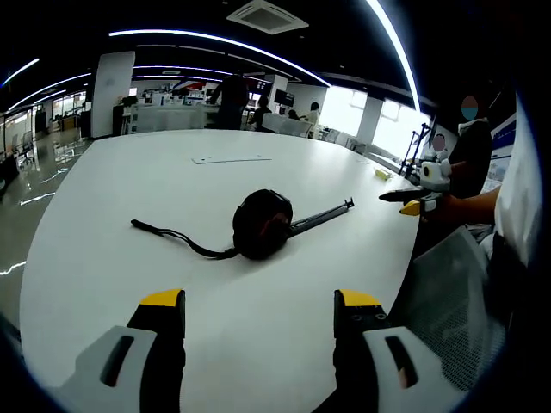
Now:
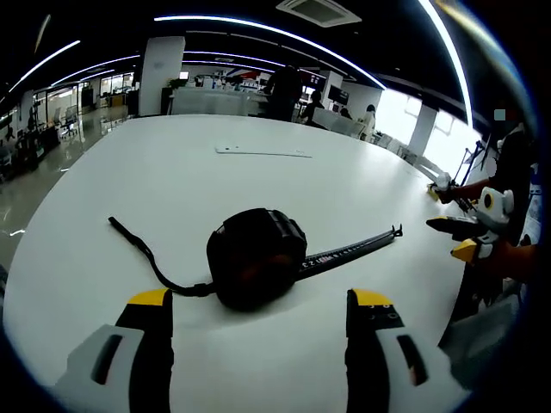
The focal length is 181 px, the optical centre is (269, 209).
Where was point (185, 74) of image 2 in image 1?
[134, 90]
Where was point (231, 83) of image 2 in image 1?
[178, 96]
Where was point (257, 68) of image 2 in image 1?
[204, 78]
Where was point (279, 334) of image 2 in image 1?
[288, 270]
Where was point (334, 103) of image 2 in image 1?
[280, 106]
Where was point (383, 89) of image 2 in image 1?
[328, 87]
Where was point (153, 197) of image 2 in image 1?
[161, 202]
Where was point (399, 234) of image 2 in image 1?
[351, 205]
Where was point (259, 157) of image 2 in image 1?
[230, 163]
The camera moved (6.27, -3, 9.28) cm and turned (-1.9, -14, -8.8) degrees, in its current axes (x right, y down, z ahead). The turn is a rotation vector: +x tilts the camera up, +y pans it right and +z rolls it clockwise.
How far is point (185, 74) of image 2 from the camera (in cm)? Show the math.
Match in image 1: (134, 90)
Lens distortion: too large to triangulate
Estimated depth ~ 430.9 cm
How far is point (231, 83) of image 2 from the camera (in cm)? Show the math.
Match in image 1: (178, 96)
Lens distortion: too large to triangulate
Estimated depth ~ 424.7 cm
